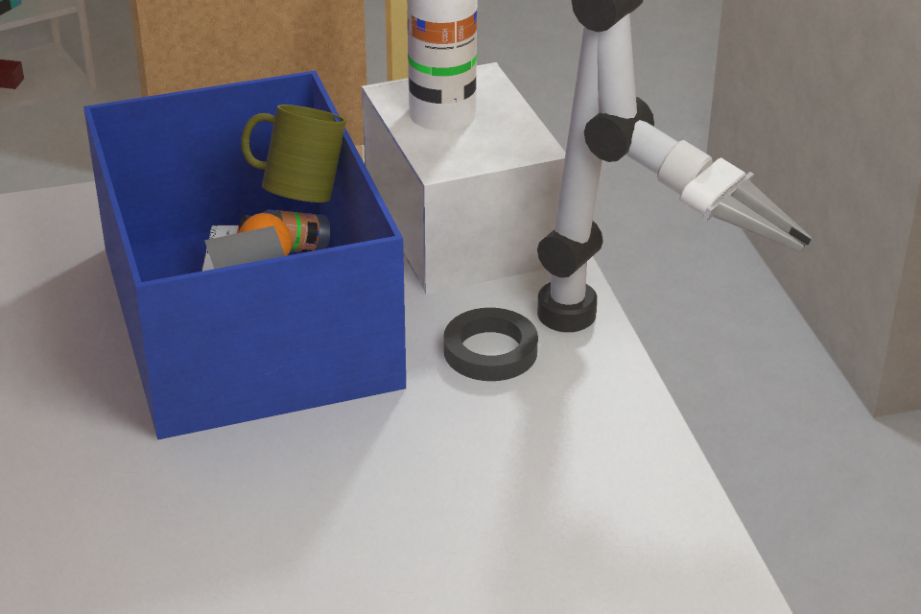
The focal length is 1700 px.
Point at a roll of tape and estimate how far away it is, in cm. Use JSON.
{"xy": [488, 363], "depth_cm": 203.4}
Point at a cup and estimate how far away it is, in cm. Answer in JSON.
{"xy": [245, 247], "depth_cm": 195.9}
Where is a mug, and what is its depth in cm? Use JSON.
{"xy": [298, 152], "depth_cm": 204.7}
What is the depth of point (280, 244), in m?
1.967
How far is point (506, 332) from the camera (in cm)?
211.4
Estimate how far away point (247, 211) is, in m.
2.289
